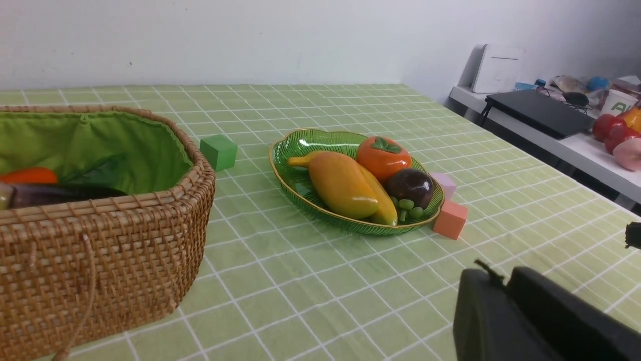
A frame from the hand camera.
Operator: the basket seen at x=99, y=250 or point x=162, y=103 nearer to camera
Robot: the basket seen at x=99, y=250
